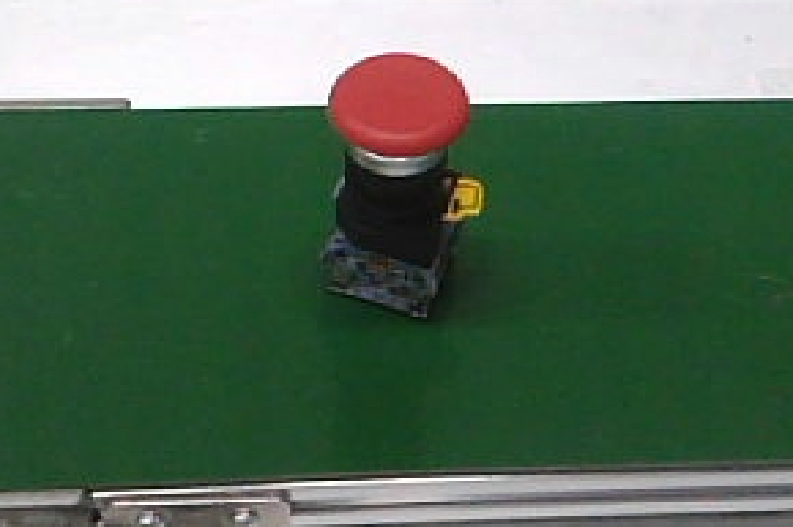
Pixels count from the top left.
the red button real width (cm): 3.8
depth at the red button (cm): 36.5
